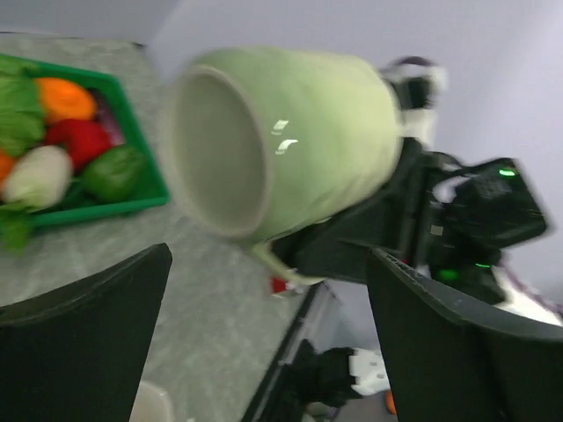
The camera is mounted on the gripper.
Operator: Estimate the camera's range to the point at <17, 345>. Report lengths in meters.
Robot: about 0.064 meters
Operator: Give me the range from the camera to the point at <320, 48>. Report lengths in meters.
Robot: about 0.665 meters
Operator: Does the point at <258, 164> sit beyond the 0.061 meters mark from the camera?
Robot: yes
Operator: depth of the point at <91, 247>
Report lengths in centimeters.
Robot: about 49.5 centimeters
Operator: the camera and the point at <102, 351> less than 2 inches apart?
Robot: no
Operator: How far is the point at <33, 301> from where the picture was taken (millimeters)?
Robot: about 85 millimeters
